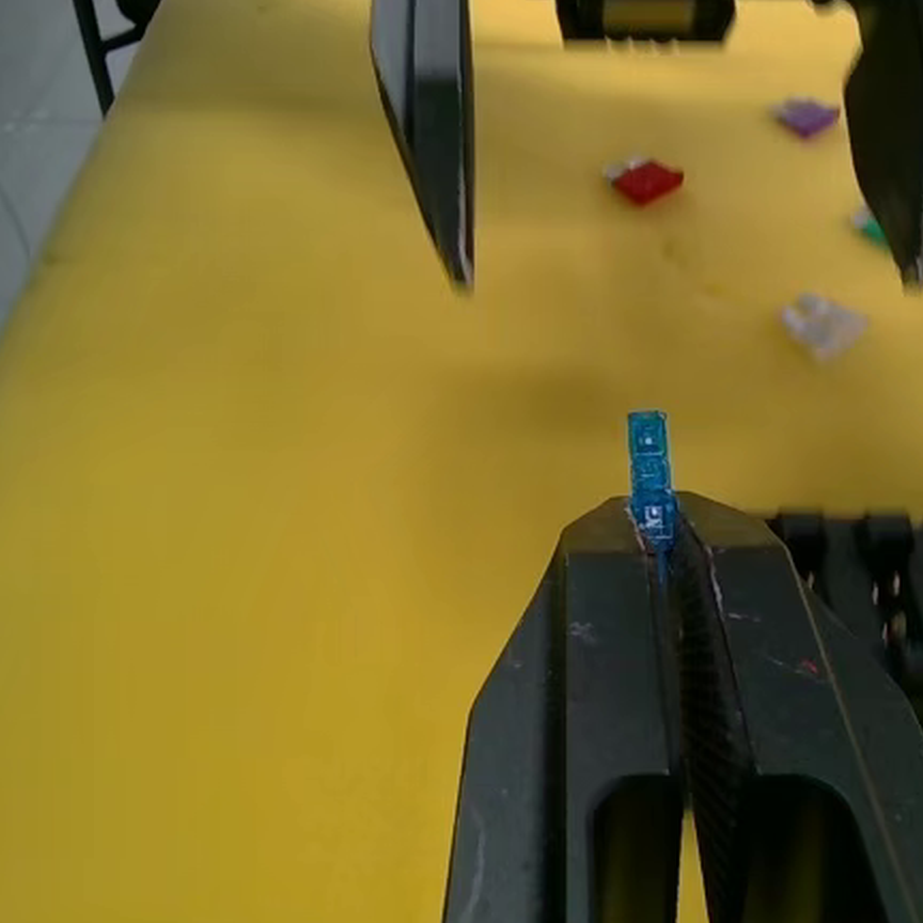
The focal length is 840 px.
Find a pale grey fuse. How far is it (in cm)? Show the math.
Pixel: (821, 323)
Endpoints: (794, 299), (851, 345)
Size in the image = √((851 − 794)² + (345 − 299)²) = 73 px
Physical size ≈ 1.9 cm
Distance from the camera = focal length × physical size ÷ size in the image = 840 × 1.9 ÷ 73 = 21.9 cm
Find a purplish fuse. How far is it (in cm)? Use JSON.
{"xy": [808, 118], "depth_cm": 25.9}
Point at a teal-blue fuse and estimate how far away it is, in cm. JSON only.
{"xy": [646, 464], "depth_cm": 10.2}
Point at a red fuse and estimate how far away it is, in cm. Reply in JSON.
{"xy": [642, 180], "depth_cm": 23.5}
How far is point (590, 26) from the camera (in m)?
0.166
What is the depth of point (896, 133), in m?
0.144
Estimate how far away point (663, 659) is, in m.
0.067
